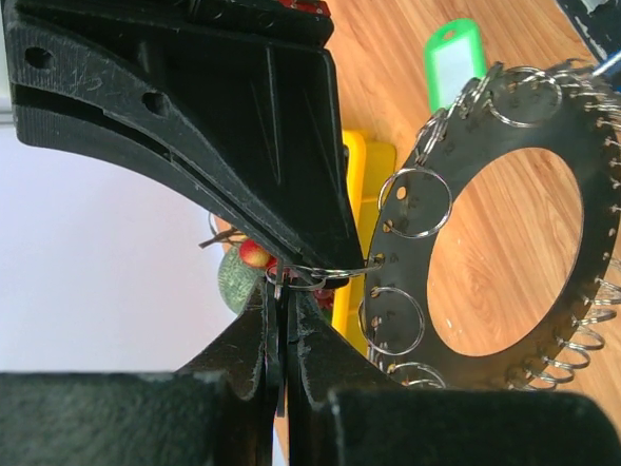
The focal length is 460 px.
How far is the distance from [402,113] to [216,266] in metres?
0.568

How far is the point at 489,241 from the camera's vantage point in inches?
14.83

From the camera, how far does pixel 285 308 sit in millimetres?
117

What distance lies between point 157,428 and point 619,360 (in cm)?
35.1

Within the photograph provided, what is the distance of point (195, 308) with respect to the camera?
853mm

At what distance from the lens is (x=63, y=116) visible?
136mm

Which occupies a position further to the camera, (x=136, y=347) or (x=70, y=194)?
(x=70, y=194)

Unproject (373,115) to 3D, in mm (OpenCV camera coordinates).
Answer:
(65, -122, 477)

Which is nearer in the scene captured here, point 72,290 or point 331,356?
point 331,356

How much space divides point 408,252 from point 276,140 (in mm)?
54

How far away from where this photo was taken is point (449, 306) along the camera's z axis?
16.61 inches

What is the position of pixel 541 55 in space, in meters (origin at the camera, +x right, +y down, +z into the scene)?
(0.159, -0.123, 0.322)

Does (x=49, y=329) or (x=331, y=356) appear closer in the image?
(x=331, y=356)

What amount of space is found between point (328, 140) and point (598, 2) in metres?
0.240

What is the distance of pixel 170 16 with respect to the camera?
13.3 cm

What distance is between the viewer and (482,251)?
1.262 feet

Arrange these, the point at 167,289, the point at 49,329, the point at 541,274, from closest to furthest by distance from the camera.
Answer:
the point at 541,274 → the point at 49,329 → the point at 167,289

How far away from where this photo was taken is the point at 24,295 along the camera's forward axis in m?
0.739

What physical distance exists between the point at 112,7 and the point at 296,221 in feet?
0.264

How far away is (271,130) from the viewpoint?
14.8 cm

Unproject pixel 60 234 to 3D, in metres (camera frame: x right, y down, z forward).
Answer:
(-0.457, 0.003, 0.807)

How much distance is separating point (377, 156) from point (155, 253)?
57.0 centimetres

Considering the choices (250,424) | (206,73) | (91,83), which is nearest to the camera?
(250,424)
